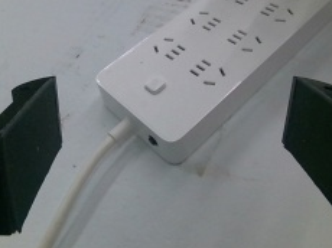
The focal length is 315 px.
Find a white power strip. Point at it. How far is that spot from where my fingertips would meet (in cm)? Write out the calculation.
Where the fingertips would meet: at (171, 113), depth: about 11.4 cm
White power strip: at (224, 49), depth: about 23.5 cm
Ahead = object depth - fingertip depth = 23.5 - 11.4 = 12.1 cm
Right of the fingertips: about 5.0 cm
Down from the fingertips: about -3.9 cm
Total distance = sqrt(ahead^2 + right^2 + down^2) = sqrt(12.1^2 + 5.0^2 + (-3.9)^2) = 13.7 cm
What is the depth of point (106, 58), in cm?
29.3
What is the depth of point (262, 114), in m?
0.228
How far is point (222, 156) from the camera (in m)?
0.213
